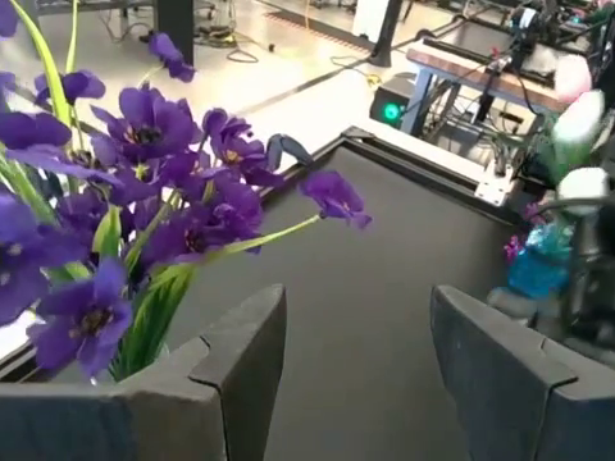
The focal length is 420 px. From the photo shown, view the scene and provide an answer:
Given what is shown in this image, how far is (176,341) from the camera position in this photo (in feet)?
1.483

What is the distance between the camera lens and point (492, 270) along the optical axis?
63.2 centimetres

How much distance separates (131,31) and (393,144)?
12.061 feet

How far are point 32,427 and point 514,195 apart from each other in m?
0.818

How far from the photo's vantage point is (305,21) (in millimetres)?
4773

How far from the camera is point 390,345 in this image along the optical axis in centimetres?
49.2

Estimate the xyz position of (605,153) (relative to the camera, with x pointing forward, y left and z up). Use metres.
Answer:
(0.369, -0.275, 0.072)

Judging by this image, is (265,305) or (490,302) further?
(490,302)

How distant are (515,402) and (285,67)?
3.963m

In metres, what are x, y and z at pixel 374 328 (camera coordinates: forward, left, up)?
(0.507, -0.083, -0.121)

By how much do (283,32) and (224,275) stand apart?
14.940 ft

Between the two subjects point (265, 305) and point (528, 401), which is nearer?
point (528, 401)

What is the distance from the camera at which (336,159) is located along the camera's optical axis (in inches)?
32.18

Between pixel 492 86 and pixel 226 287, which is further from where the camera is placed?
pixel 492 86

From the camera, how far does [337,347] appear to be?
476 mm

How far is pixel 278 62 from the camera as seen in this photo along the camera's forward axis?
3.794 meters

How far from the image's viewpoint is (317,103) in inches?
129.58

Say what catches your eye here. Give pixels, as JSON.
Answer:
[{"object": "blossoms", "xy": [65, 204]}]
